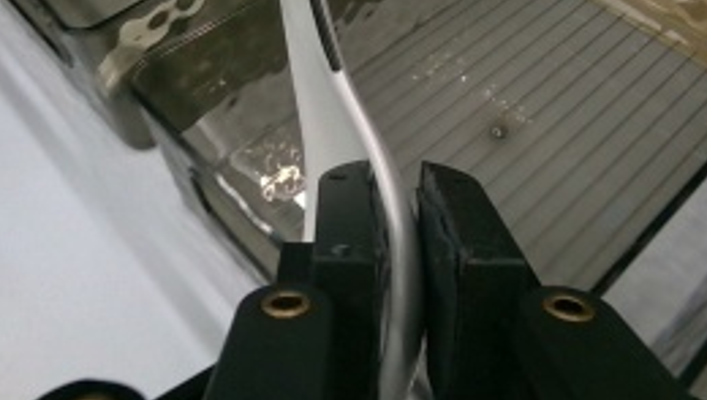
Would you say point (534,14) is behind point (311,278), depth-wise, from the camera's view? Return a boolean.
True
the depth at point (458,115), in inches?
It's 11 in away.
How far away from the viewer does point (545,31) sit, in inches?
12 in from the camera.
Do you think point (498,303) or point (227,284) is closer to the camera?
Going with point (498,303).
